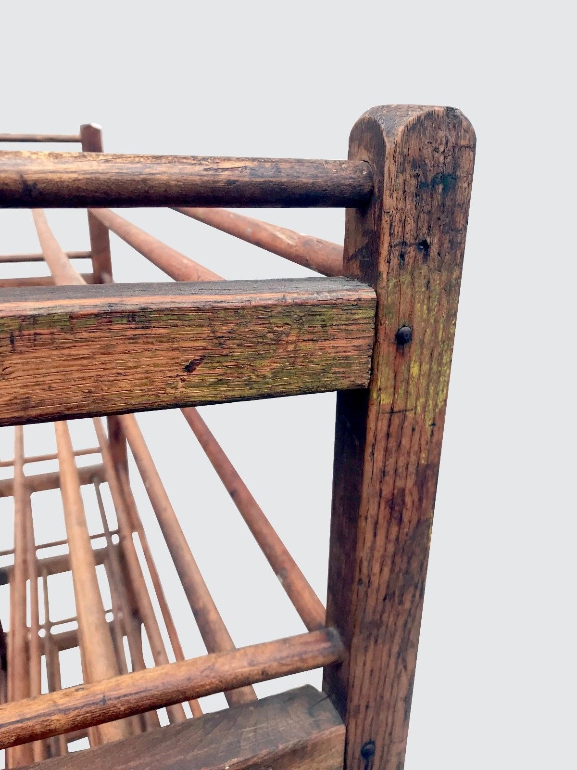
Input: From the camera, how far is the vertical corner post at pixel (102, 274), in metres?
Output: 1.53 m
